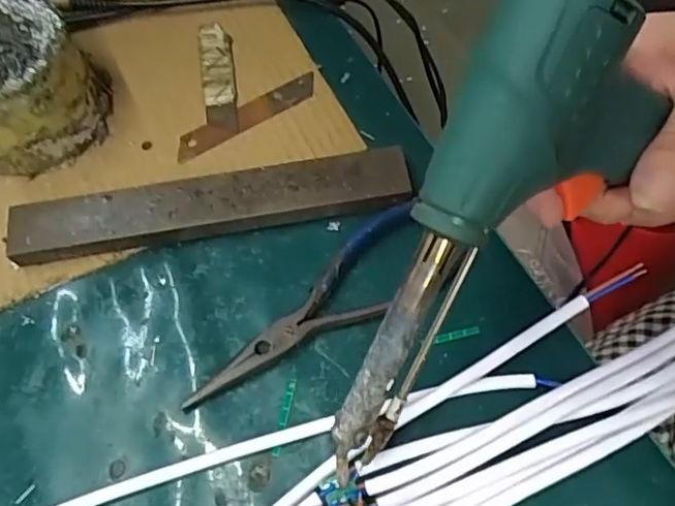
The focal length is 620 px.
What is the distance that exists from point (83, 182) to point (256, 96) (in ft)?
0.370

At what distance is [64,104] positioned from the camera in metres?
0.333

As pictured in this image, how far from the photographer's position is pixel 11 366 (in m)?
0.306

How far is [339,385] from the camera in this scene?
287mm

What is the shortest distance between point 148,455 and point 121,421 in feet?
0.073

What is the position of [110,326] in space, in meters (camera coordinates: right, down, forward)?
(-0.115, 0.037, 0.311)

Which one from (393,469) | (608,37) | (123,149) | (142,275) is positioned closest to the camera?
(608,37)

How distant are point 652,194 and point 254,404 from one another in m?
0.188

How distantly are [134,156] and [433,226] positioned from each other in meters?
0.221

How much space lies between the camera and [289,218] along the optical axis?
0.327 m

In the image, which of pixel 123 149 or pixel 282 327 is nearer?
pixel 282 327

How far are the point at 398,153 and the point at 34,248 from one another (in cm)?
19.5

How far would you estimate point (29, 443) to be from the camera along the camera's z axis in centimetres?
28.6

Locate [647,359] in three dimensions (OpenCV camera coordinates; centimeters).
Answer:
(14.2, 4.9, 28.3)

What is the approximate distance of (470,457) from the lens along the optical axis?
25.7 centimetres

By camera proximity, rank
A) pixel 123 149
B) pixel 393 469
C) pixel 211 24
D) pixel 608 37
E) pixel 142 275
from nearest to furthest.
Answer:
1. pixel 608 37
2. pixel 393 469
3. pixel 142 275
4. pixel 123 149
5. pixel 211 24

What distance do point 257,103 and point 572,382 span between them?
0.231 meters

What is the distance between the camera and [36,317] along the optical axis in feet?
1.036

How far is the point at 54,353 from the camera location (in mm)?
307

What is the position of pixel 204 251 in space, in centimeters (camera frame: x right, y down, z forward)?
(-7.1, -0.1, 32.6)

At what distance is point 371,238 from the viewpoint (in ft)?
1.028

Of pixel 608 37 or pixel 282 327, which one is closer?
pixel 608 37

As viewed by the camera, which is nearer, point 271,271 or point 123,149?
point 271,271
